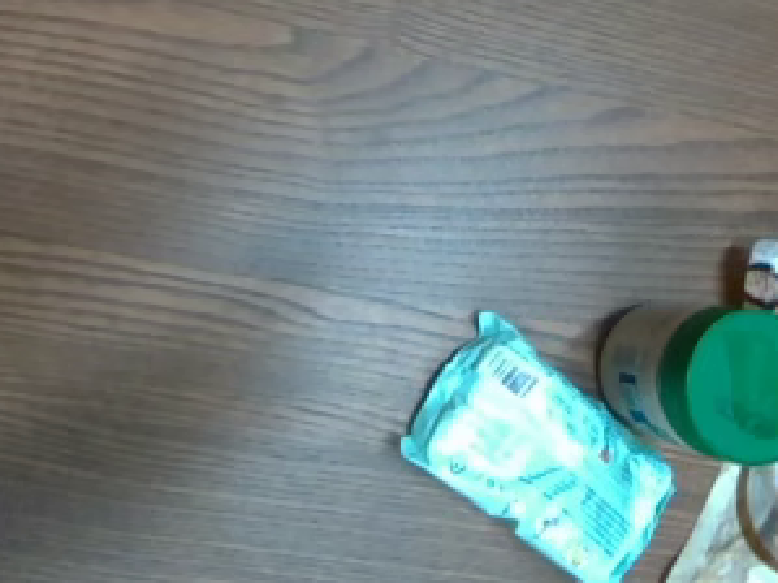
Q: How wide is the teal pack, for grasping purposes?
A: about 6.8 centimeters
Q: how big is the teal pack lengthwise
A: about 12.1 centimeters
